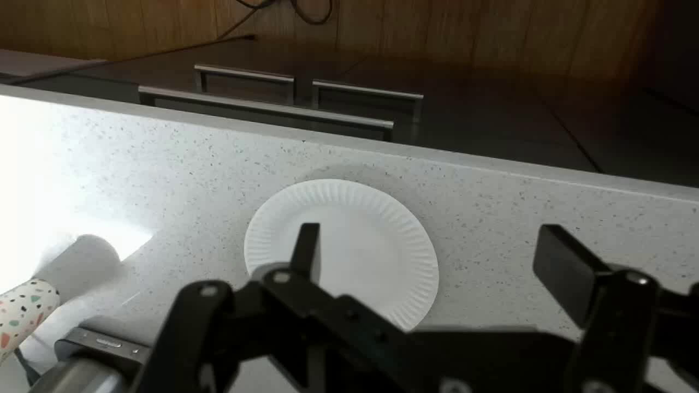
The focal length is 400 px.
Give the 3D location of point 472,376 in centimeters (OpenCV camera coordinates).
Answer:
(2.2, 3.3, 7.4)

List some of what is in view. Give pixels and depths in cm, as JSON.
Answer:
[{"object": "paper cup", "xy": [24, 313], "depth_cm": 54.5}]

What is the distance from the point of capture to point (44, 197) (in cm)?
53.3

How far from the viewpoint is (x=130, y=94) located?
0.557m

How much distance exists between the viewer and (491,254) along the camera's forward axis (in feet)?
1.369

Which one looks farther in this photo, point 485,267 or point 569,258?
point 485,267

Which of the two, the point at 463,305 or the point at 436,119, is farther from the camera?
the point at 436,119

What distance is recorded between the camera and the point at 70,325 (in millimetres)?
645

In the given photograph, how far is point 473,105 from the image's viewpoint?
67.8 centimetres

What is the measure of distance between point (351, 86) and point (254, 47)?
0.601 m

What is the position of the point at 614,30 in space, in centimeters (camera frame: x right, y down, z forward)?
(67.4, -43.4, 103.1)

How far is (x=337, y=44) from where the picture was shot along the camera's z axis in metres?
1.223

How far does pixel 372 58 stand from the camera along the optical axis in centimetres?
109.8

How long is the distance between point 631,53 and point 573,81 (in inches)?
7.02

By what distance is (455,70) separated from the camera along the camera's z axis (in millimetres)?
1051

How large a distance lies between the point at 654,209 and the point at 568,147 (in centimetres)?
16.8

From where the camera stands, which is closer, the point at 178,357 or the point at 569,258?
the point at 178,357

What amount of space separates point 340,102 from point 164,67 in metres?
0.379
